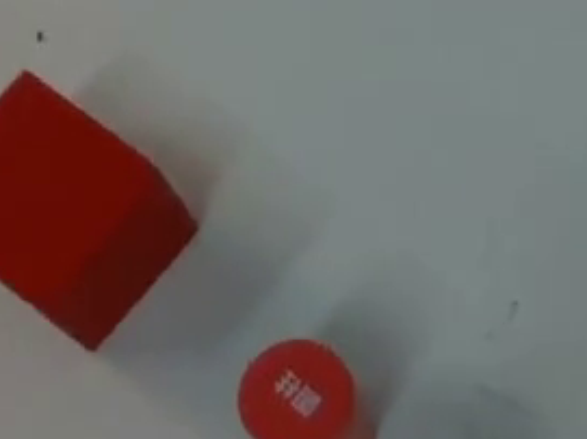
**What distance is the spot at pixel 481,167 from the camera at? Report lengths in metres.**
0.394

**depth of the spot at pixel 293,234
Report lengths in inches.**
15.5

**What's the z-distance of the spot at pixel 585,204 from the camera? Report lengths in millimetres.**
386

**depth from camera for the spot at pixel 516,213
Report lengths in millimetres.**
388

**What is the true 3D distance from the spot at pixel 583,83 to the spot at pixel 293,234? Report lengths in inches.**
3.9

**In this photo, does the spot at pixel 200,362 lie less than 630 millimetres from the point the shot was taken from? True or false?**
True

